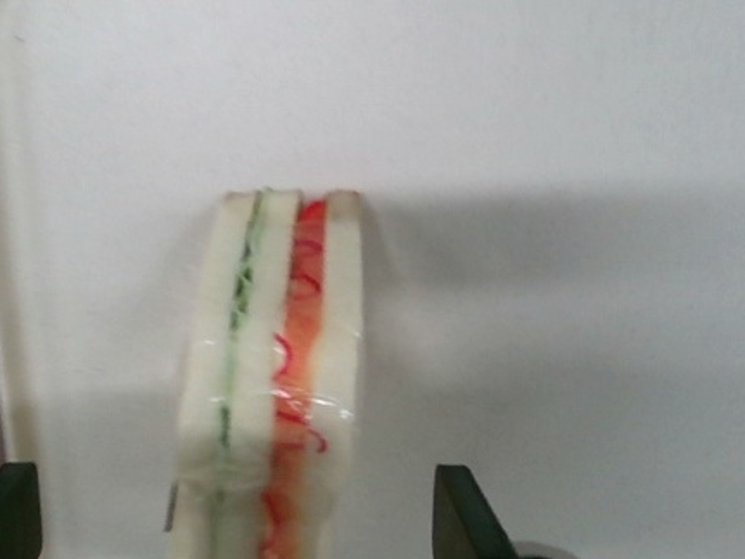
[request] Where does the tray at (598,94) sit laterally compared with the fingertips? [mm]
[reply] About 112mm to the right, I think.
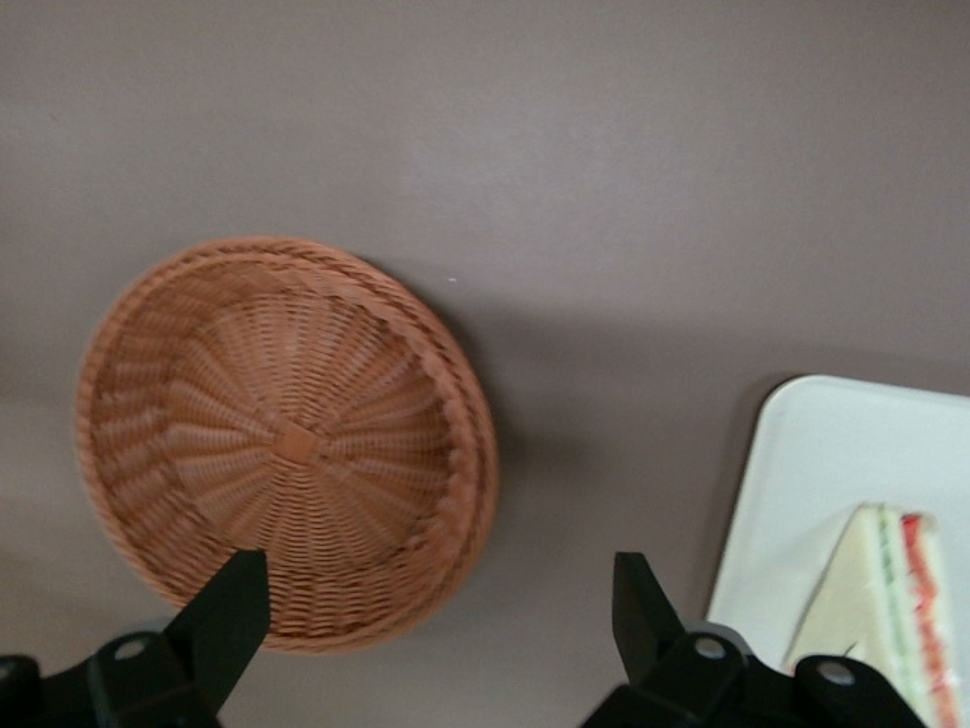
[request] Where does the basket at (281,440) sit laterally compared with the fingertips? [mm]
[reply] About 139mm to the left, I think.
